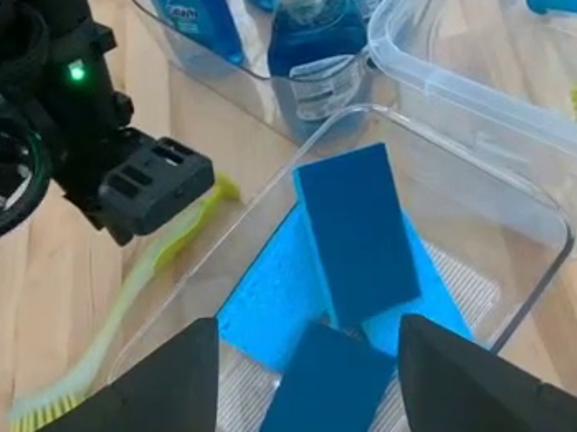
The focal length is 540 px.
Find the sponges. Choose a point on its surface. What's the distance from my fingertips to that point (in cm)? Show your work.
Where the fingertips would meet: at (313, 338), depth: about 10.9 cm
Sponges: at (352, 252), depth: about 33.6 cm
Ahead = object depth - fingertip depth = 33.6 - 10.9 = 22.7 cm
Right of the fingertips: about 4.7 cm
Down from the fingertips: about -1.5 cm
Total distance = sqrt(ahead^2 + right^2 + down^2) = sqrt(22.7^2 + 4.7^2 + (-1.5)^2) = 23.2 cm
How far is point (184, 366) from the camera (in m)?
0.08
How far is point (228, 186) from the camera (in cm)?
43.7
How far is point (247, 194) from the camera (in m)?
0.45
